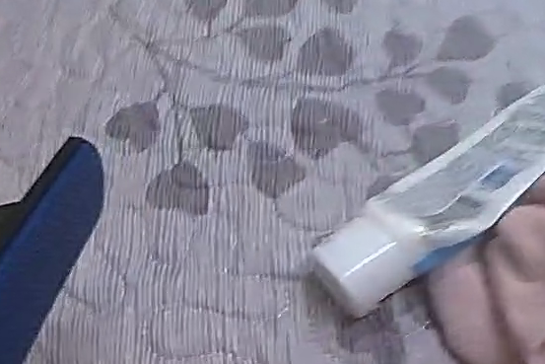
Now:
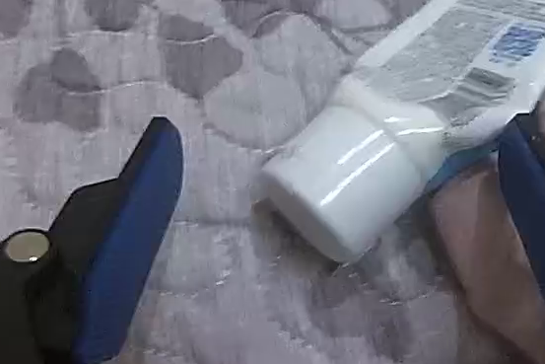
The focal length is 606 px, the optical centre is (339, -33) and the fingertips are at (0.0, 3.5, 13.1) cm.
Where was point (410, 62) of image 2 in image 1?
[421, 189]
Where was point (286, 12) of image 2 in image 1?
[337, 141]
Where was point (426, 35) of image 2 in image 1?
[440, 172]
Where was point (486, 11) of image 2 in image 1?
[486, 155]
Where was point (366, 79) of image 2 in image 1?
[386, 199]
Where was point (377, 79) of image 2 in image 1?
[395, 200]
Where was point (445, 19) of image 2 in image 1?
[456, 161]
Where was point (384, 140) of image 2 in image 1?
[389, 240]
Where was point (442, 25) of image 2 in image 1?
[452, 165]
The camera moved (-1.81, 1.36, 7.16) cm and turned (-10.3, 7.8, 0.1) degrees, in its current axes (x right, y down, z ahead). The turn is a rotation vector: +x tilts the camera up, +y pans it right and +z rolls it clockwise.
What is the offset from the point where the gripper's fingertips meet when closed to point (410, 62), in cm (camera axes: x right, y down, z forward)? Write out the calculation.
Same point in image 1: (421, 189)
Lens distortion: significant, but it mostly cancels in the depth
Without the rotation = (421, 189) rotated by (10.3, -7.8, -0.1) degrees = (336, 70)
Disparity in x = 336 - 410 = -74 px
Pixels from centre = 336 - 339 = -3 px
Depth = (focal length * move right - pixels from centre * move ahead) / disparity = (606 * (-1.81) - (-3) * 7.16) / (-74) = (-1096.86 - (-21.48)) / (-74) = -1075.38 / (-74) = 14.5 cm
Right of the camera = (x - centre x) * depth / focal length = (410 - 339) * 14.5 / 606 = 1.7 cm
Down from the camera = (y - centre y) * depth / focal length = (62 - (-33)) * 14.5 / 606 = 2.3 cm
From the fingertips = (right, down, depth) - fingertips = (1.7, 2.3, 14.5) - (0.0, 3.5, 13.1) = (1.7, -1.2, 1.4) cm
Is that point where the fingertips would close? no
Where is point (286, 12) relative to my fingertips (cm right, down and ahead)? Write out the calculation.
Same point in image 1: (337, 141)
Lens distortion: small
Without the rotation = (337, 141) rotated by (10.3, -7.8, -0.1) degrees = (255, 29)
Disparity in x = 255 - 286 = -31 px
Pixels from centre = 255 - 339 = -84 px
Depth = (focal length * move right - pixels from centre * move ahead) / disparity = (606 * (-1.81) - (-84) * 7.16) / (-31) = (-1096.86 - (-601.44)) / (-31) = -495.42 / (-31) = 16.0 cm
Right of the camera = (x - centre x) * depth / focal length = (286 - 339) * 16.0 / 606 = -1.4 cm
Down from the camera = (y - centre y) * depth / focal length = (12 - (-33)) * 16.0 / 606 = 1.2 cm
From the fingertips = (right, down, depth) - fingertips = (-1.4, 1.2, 16.0) - (0.0, 3.5, 13.1) = (-1.4, -2.3, 2.9) cm
Is that point where the fingertips would close? no
